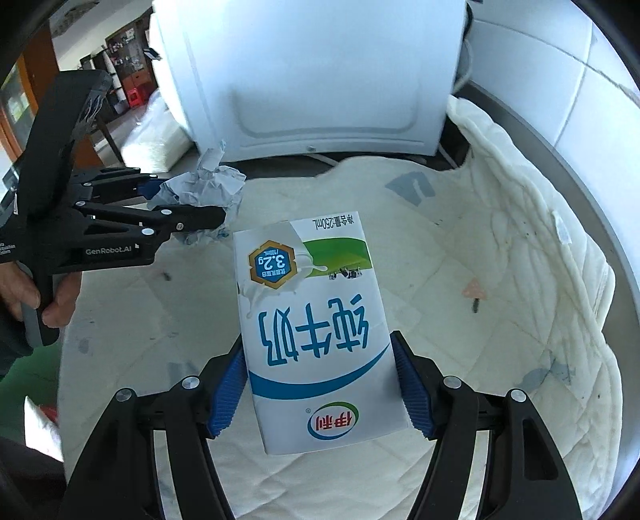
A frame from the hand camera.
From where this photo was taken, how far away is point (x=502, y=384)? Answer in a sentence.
Along the camera's viewing axis, point (x=502, y=384) is 0.141 m out.
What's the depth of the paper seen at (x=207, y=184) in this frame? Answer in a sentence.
From the viewpoint of this photo, the paper seen at (x=207, y=184) is 0.148 m away.
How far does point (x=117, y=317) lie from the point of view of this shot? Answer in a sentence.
Looking through the camera, point (x=117, y=317) is about 0.181 m away.
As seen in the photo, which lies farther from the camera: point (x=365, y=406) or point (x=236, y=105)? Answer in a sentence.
Of point (x=365, y=406) and point (x=236, y=105), the one farther from the camera is point (x=236, y=105).
